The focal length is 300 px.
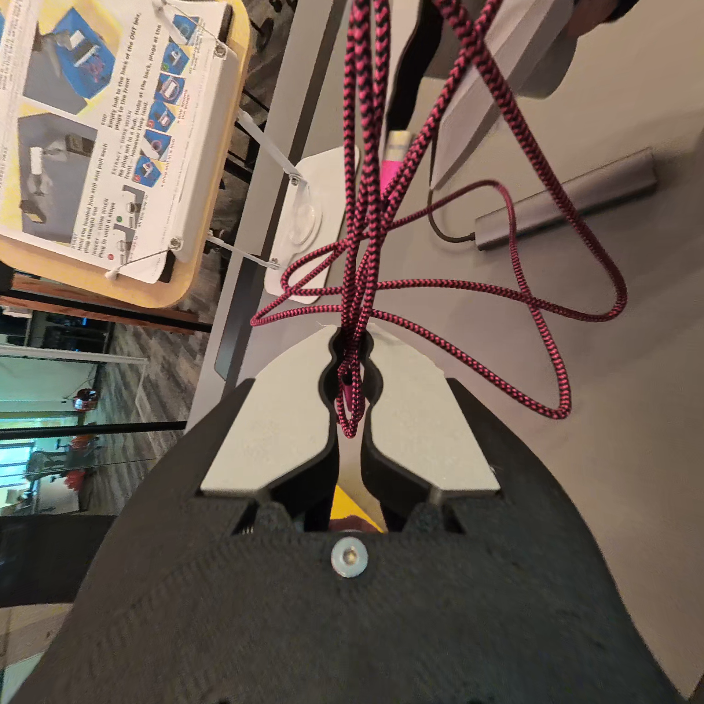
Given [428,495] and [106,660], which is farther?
[428,495]

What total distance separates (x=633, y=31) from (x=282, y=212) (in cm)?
44.0

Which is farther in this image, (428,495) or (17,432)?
(17,432)

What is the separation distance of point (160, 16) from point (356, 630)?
1.634 ft

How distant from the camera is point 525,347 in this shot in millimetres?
231

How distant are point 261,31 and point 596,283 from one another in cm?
349.3

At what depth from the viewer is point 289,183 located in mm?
505

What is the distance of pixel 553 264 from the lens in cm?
22.5

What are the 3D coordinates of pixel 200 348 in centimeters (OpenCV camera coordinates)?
(-131.0, -2.7, 255.9)

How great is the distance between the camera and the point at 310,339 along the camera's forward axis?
0.11 metres

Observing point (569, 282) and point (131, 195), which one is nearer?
point (569, 282)

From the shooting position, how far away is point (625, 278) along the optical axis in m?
0.20

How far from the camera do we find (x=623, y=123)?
0.21 metres

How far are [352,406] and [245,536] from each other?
0.09 meters

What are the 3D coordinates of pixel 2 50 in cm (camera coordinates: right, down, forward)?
(-36.1, -31.1, 30.4)

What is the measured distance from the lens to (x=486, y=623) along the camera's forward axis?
0.04 meters

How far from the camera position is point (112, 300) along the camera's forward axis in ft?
7.30
